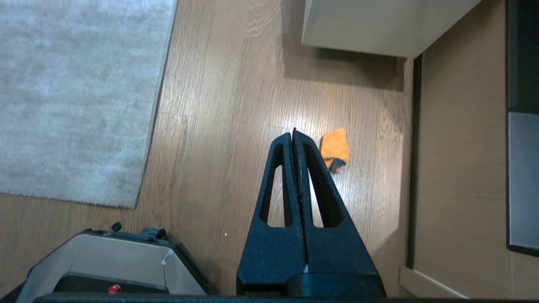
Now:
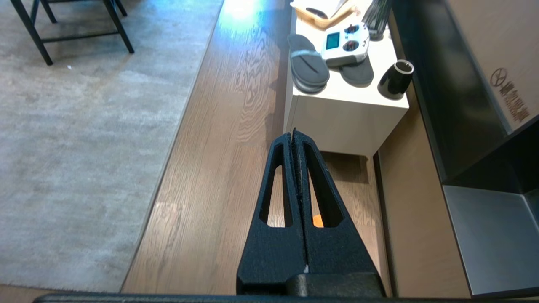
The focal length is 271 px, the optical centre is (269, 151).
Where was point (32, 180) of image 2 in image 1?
[19, 89]
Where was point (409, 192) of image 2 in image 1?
[455, 111]
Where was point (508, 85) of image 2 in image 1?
out of view
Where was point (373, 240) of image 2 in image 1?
[398, 157]
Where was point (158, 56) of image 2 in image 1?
out of view
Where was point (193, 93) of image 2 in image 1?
out of view
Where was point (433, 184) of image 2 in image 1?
[495, 106]
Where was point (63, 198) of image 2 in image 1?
[58, 110]
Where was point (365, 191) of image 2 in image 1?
[398, 100]
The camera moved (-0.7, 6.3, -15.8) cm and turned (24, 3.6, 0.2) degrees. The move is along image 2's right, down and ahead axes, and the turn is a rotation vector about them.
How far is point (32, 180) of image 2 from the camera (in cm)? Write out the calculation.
Same point in image 1: (19, 89)
Lens distortion: small
Corrected for the turn = (19, 89) rotated by (-24, -3.6, -0.2) degrees = (-13, 205)
Shift in x = -13 - 32 = -45 px
Pixels from centre = -13 - 269 = -282 px
Depth = (focal length * move right - pixels from centre * move ahead) / shift = (271 * (-0.7) - (-282) * (-15.8)) / (-45) = (-189.7 - 4455.6) / (-45) = -4645.3 / (-45) = 103.2 cm
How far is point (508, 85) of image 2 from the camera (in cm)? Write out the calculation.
Same point in image 1: out of view, so can't triangulate
Depth ≈ 59.1 cm
